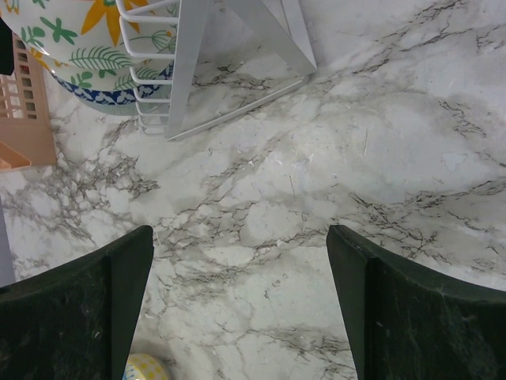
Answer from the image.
[request] Is the cream floral bowl at column 76, row 32 left or right of the robot hand? Reply in plain English.
[reply] The cream floral bowl at column 76, row 32? left.
[request] Is the yellow sun-print bowl at column 143, row 367 left or right of the robot hand? Reply in plain English.
[reply] The yellow sun-print bowl at column 143, row 367? left.
[request] Along the line the hand is pointing, how far ahead of the fingertips does the yellow sun-print bowl at column 143, row 367 lie? Reply in plain English.
[reply] Estimated 0.5cm.
[request] How far ahead, along the approach direction, is the cream floral bowl at column 76, row 32 from the gripper fingers? Reply in plain English.
[reply] Around 11.1cm to go.
